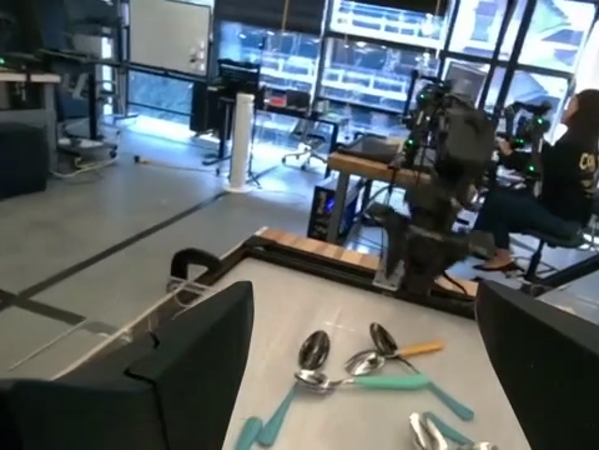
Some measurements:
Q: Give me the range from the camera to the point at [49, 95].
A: 11.1 ft
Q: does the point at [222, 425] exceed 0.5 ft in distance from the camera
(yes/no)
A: no
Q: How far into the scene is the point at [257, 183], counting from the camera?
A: 14.1 ft
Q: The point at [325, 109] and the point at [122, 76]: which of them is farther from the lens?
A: the point at [122, 76]
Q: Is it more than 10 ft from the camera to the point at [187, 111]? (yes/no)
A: yes
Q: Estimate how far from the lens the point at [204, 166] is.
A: 14.9 ft
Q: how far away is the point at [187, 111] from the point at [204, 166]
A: 3.8 ft
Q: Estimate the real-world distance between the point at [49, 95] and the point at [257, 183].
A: 6.3 ft
